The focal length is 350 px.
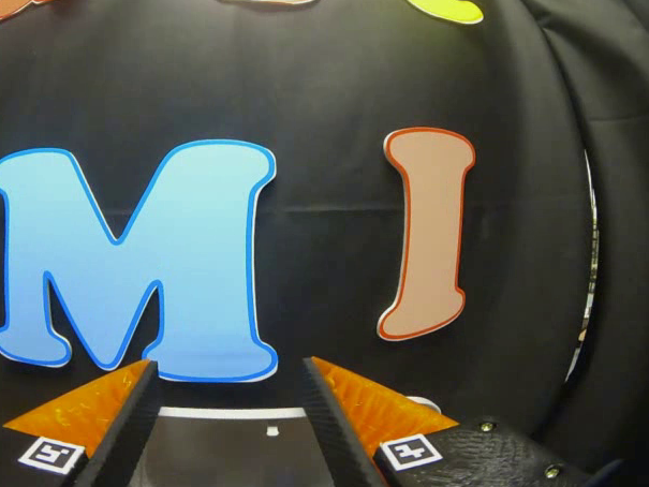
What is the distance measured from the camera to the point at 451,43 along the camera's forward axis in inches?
17.65

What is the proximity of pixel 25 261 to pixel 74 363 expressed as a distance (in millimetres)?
150

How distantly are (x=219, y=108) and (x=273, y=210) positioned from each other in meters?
0.144

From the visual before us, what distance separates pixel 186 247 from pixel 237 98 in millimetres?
199

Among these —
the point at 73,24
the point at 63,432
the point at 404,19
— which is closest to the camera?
the point at 63,432

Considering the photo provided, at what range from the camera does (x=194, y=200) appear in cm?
32.5

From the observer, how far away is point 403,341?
0.431m

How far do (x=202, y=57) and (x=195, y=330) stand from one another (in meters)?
0.361

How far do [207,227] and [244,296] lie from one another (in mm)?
88

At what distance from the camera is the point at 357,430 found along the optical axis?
0.308 ft

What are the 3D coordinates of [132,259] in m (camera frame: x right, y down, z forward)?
(-0.191, 0.021, 0.305)

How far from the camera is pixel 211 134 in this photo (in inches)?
13.24

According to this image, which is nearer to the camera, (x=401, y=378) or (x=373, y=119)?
(x=373, y=119)

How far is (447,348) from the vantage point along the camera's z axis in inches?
18.53

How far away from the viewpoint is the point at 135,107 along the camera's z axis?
31.4 centimetres

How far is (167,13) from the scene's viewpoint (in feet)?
1.074

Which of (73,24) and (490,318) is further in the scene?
(490,318)

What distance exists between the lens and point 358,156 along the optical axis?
386 millimetres

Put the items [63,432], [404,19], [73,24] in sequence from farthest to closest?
1. [404,19]
2. [73,24]
3. [63,432]

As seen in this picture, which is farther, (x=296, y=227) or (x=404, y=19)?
(x=404, y=19)

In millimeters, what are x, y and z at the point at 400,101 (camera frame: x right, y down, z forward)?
(111, -203, 408)

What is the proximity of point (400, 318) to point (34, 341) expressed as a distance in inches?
17.57

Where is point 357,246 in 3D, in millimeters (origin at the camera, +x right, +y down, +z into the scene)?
(38, 4, 389)
